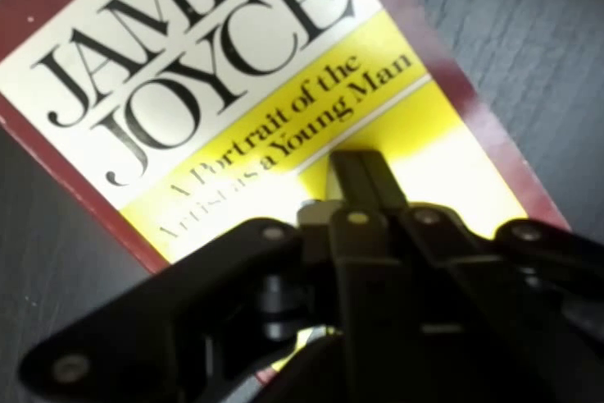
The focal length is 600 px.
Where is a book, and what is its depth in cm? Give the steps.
Position in the image: (206, 48)
Opposite edges: (94, 216), (417, 1)
Apparent span = sqrt((417 - 94)**2 + (216 - 1)**2) = 388 px
True span ~ 10.6 cm
Depth = focal length * true span / apparent span = 600 * 10.6 / 388 = 16.4 cm
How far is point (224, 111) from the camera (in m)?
0.162
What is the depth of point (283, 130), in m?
0.165
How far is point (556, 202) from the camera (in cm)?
19.3
